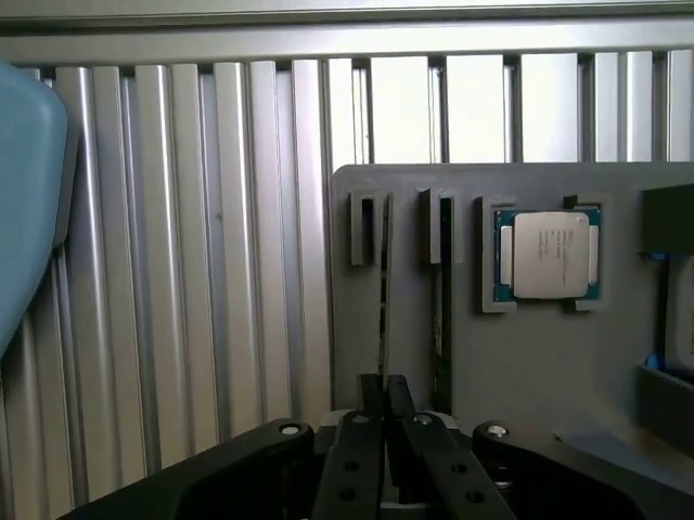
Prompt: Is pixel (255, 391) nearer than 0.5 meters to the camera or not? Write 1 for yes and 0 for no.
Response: 1

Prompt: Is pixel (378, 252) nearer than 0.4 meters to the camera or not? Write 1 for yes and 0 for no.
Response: 1

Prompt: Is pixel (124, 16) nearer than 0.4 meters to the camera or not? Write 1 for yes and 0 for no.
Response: 1

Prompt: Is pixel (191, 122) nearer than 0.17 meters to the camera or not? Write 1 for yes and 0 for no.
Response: 0

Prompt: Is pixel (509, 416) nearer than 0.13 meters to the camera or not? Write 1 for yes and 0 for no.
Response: 0

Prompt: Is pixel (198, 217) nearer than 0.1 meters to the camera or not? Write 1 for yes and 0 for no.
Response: 0

